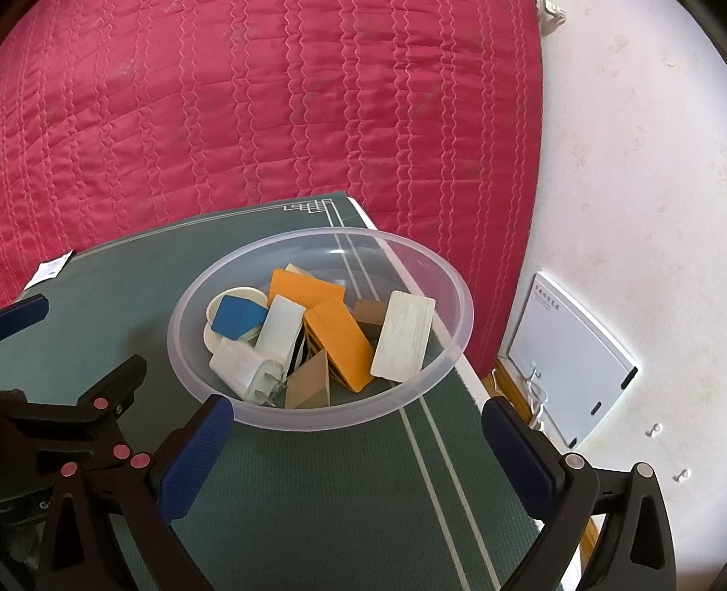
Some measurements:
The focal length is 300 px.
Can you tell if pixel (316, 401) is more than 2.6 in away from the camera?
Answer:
Yes.
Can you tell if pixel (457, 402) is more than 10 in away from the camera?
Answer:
No.
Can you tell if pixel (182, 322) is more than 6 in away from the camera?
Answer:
Yes.
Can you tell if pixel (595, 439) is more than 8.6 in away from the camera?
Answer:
Yes.
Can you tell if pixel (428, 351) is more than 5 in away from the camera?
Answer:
Yes.
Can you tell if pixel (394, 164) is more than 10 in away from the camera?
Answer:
Yes.
